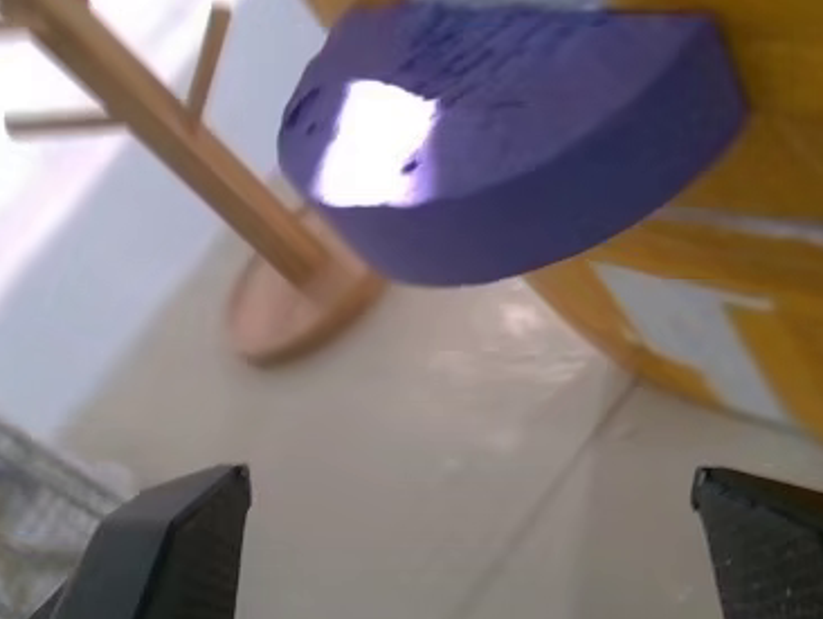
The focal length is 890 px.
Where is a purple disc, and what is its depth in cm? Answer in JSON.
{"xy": [473, 147], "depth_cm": 13.6}
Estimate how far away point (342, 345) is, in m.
0.460
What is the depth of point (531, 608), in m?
0.287
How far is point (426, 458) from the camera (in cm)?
36.3
